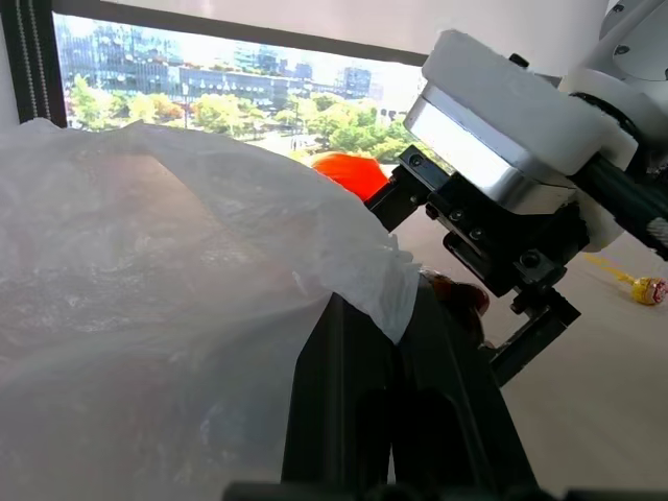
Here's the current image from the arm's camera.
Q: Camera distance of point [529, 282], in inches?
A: It's roughly 5.5 in from the lens.
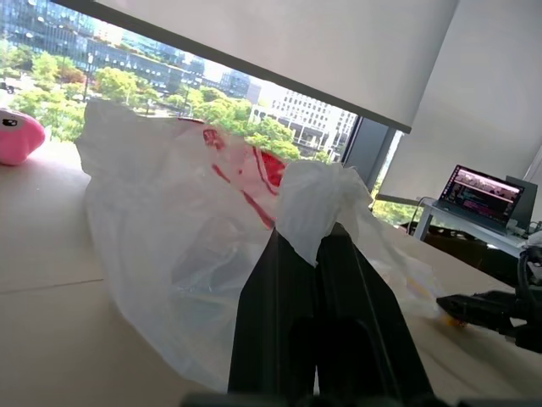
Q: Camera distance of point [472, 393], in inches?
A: It's roughly 11.4 in from the lens.
